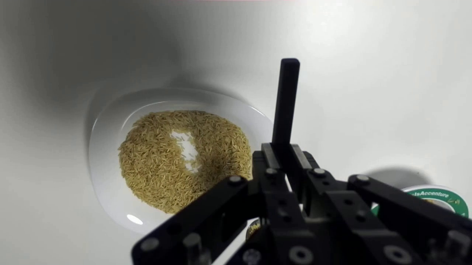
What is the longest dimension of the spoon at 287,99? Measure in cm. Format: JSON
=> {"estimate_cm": 5.3}
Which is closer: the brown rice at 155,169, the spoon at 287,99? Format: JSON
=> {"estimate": "spoon"}
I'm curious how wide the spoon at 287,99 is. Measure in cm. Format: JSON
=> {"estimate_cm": 1.1}
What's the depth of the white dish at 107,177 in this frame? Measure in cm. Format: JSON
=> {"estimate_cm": 31.8}
